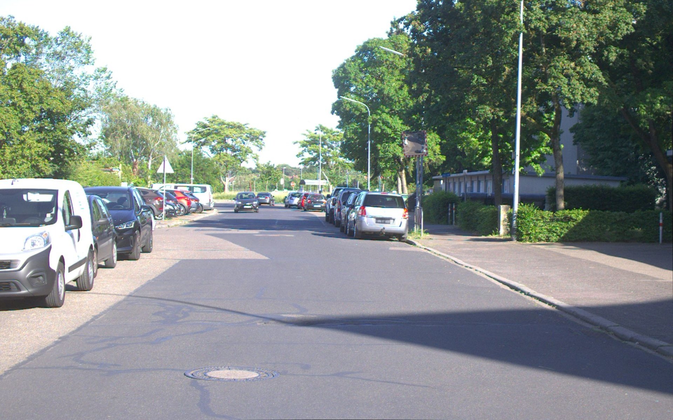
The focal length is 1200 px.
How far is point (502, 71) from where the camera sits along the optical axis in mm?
40022

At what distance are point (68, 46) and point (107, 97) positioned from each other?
3529 mm

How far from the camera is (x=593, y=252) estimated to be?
30.6 meters

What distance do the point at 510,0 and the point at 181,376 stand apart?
28.3 m

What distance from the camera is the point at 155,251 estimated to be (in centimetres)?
2824

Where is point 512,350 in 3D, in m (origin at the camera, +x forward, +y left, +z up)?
(12.00, -1.78, -1.44)

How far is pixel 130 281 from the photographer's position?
65.9ft

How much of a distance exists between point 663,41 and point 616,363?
27704mm

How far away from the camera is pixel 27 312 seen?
15.4m

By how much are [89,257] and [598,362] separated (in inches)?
334

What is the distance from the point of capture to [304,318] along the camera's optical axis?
15.0m

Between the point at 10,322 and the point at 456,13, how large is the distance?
27.9 metres

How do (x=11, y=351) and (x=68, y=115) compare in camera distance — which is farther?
(x=68, y=115)

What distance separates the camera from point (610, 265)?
26211mm

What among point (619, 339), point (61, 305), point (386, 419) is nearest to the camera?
point (386, 419)

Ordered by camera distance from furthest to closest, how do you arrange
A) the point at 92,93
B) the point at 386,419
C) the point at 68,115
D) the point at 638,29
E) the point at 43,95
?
1. the point at 92,93
2. the point at 68,115
3. the point at 43,95
4. the point at 638,29
5. the point at 386,419

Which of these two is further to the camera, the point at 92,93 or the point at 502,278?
the point at 92,93

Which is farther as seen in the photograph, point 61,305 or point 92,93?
point 92,93

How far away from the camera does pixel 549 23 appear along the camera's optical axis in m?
36.4

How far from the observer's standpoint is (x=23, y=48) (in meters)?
59.4

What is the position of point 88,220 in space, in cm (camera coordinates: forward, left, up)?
(1660, 340, -20)

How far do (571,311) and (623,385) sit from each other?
280 inches

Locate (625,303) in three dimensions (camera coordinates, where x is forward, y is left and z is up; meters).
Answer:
(18.19, -4.41, -1.47)
